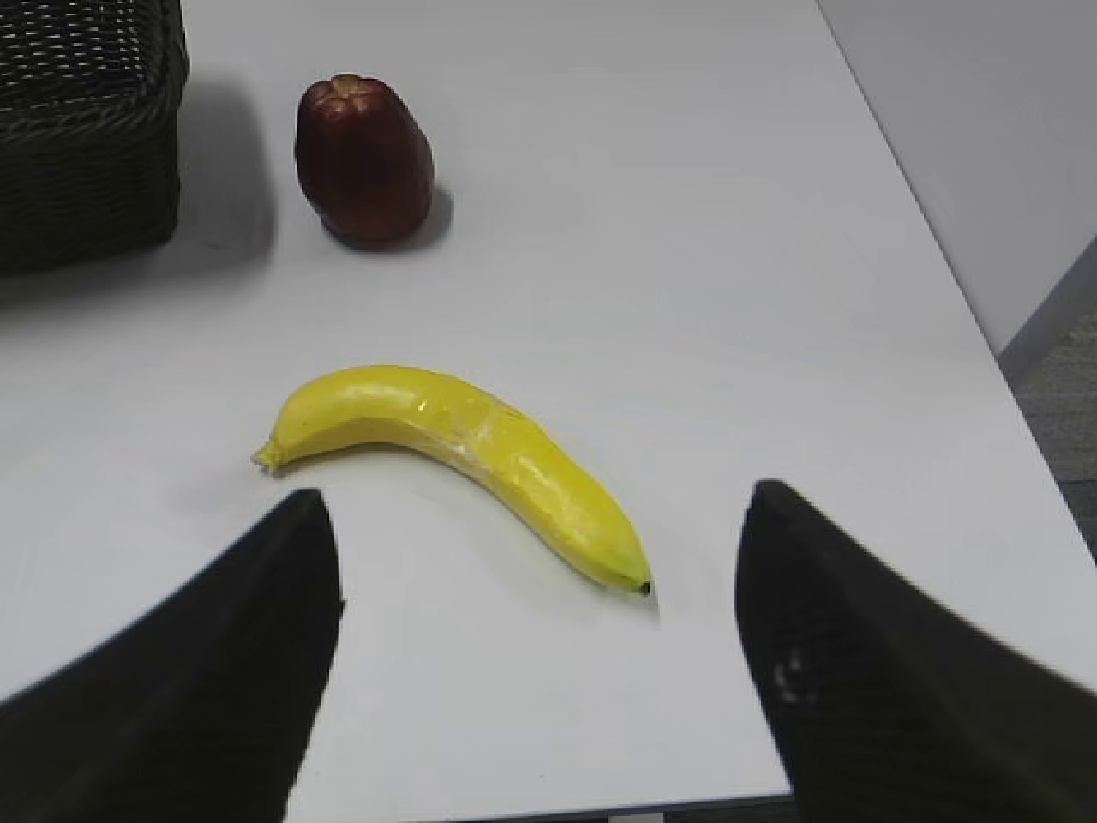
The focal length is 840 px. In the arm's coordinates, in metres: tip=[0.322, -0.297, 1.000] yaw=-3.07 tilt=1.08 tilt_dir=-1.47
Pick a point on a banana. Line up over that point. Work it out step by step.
Banana: pixel (420, 410)
Going straight down, the gripper lands: below the picture
Error right in the picture: about -0.059 m
Error up in the picture: about 0.153 m
Picture right, in the arm's axes = (cos(yaw), sin(yaw)) = (cos(-3.07), sin(-3.07)) = (-0.997, -0.072)
Picture up, in the arm's axes = (-sin(yaw), cos(yaw)) = (0.072, -0.997)
Move = error right * picture right + error up * picture up = -0.059 * (-0.997, -0.072) + 0.153 * (0.072, -0.997) = (0.070, -0.148) m
New position = tip + move = (0.322, -0.297) + (0.070, -0.148) = (0.392, -0.445) m
Distance to move = sqrt(0.070^2 + (-0.148)^2) = 0.164 m
Lined up before moving (within 0.02 m)? 0.164 >= 0.02, so no
